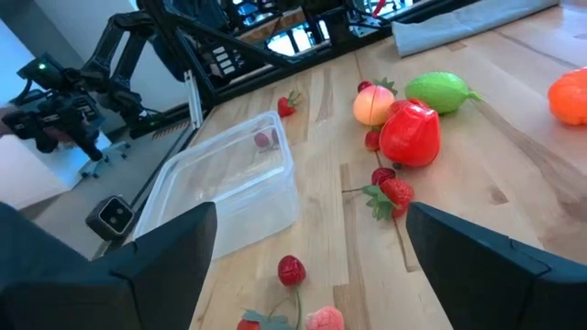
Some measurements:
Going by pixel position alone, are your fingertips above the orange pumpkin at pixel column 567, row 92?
No.

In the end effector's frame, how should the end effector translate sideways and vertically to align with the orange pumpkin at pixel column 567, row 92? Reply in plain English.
To line the gripper up with the orange pumpkin at pixel column 567, row 92 in its own frame, it should move 8.8 in to the right and 1.0 in up.

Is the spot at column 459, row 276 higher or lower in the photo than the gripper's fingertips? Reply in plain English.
In the photo, the spot at column 459, row 276 appears lower than the gripper's fingertips.

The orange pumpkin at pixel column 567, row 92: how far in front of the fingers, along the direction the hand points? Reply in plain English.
Along the tool axis, the orange pumpkin at pixel column 567, row 92 sits beyond the tool tip by 6.3 in.

